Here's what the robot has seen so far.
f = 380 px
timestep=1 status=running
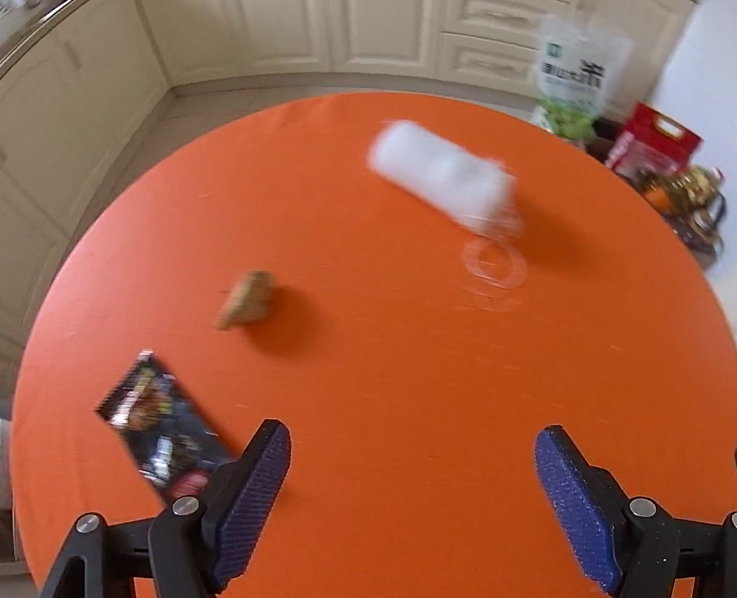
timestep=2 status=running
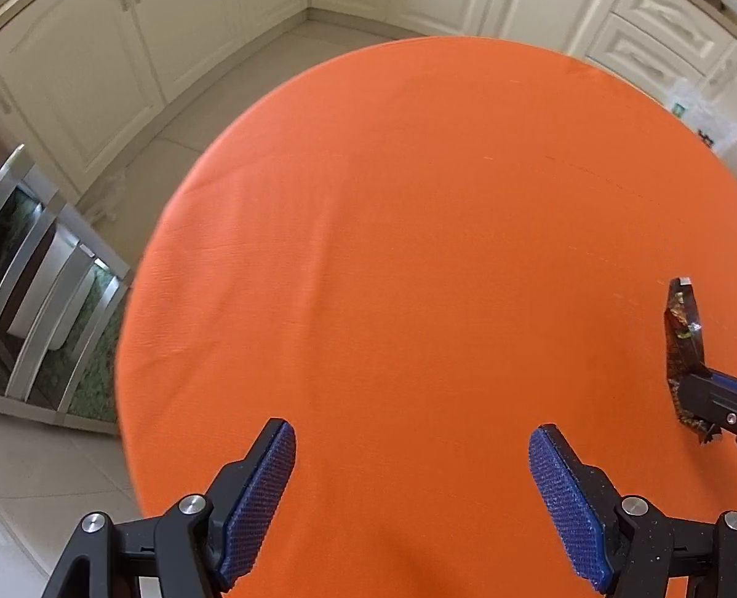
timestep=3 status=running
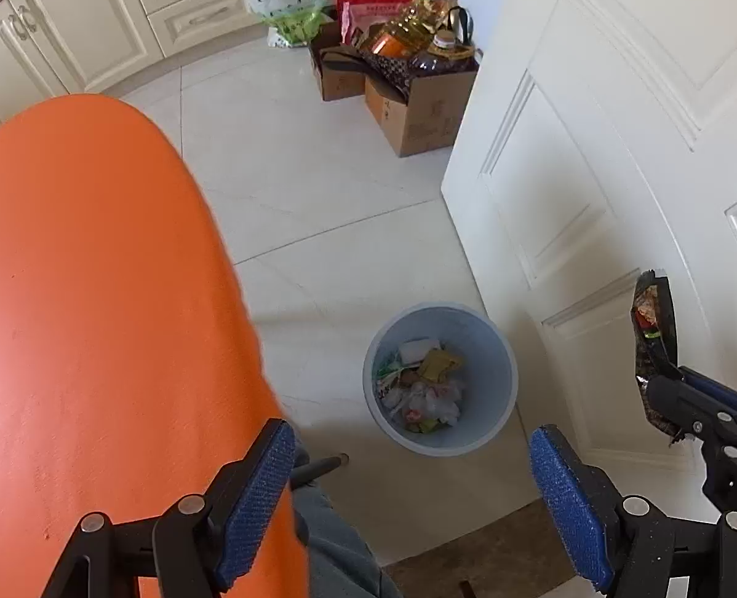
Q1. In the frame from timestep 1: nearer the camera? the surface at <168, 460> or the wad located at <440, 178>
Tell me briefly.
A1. Should be the surface at <168, 460>.

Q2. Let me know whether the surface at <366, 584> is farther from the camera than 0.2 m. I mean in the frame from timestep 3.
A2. Yes.

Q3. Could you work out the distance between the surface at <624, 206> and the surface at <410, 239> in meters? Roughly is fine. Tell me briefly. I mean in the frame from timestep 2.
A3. roughly 0.17 m

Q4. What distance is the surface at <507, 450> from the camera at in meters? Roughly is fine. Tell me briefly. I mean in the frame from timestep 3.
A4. That's 0.82 m.

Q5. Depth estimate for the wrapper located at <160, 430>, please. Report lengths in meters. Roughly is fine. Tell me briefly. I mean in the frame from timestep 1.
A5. It's roughly 0.19 m from the lens.

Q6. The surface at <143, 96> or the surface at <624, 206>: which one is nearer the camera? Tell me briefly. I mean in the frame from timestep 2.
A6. That would be the surface at <624, 206>.

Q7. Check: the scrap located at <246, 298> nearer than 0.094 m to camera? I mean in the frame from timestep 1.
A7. No.

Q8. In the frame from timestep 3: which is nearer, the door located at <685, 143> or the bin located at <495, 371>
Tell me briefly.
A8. Looks like the door.

